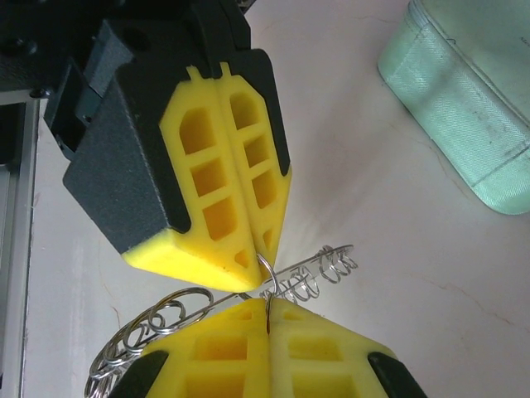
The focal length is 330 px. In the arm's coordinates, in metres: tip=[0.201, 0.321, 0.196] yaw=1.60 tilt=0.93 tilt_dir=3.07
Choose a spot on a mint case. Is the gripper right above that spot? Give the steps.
Mint case: at (464, 99)
Going straight down, the gripper lands at: (233, 343)
Gap right in the picture ≈ 0.209 m
Gap up in the picture ≈ 0.217 m
Picture right, in the arm's axes = (cos(yaw), sin(yaw)) = (cos(1.60), sin(1.60)) = (-0.029, 1.000)
Picture up, in the arm's axes = (-sin(yaw), cos(yaw)) = (-1.000, -0.029)
Move = gap right · picture right + gap up · picture up = 0.209 · (-0.029, 1.000) + 0.217 · (-1.000, -0.029) = (-0.223, 0.203) m
Target = tip + move = (0.201, 0.321) + (-0.223, 0.203) = (-0.022, 0.524) m
Length of the move = √((-0.223)² + 0.203²) = 0.302 m
Lined up (within 0.02 m)? 0.302 ≥ 0.02, so no
